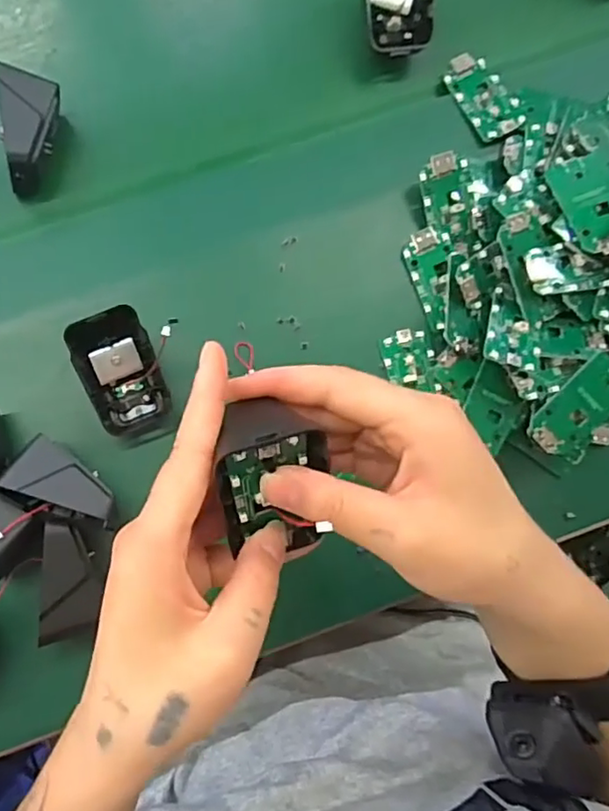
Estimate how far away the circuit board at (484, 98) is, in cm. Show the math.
Edge pixels: (458, 55), (510, 135)
Actual size ≈ 6.3 cm
Apparent size = √((510 - 458)² + (135 - 55)²) = 95 px
Focal length ≈ 590 px
Depth = focal length · actual size / apparent size = 590 · 6.3 / 95 = 39.1 cm
